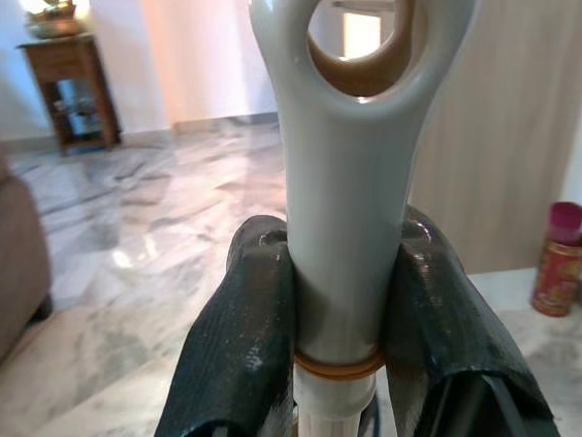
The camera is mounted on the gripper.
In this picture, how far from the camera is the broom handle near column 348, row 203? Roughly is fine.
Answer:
Around 66 millimeters.
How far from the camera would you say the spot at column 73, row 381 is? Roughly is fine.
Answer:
1119 millimeters from the camera.
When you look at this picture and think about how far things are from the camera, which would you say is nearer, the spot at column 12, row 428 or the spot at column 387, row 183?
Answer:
That would be the spot at column 387, row 183.
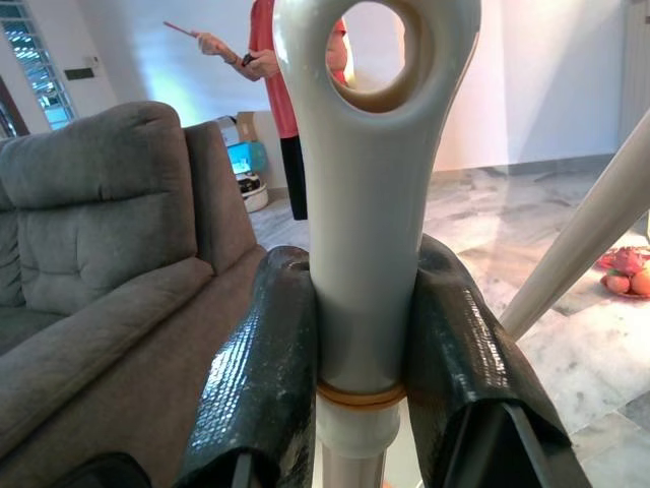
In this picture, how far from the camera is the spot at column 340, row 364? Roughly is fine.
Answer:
Around 84 millimeters.
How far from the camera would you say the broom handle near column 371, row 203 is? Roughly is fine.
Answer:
67 millimeters from the camera.
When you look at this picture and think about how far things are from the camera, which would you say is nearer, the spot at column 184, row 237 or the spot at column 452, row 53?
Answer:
That would be the spot at column 452, row 53.
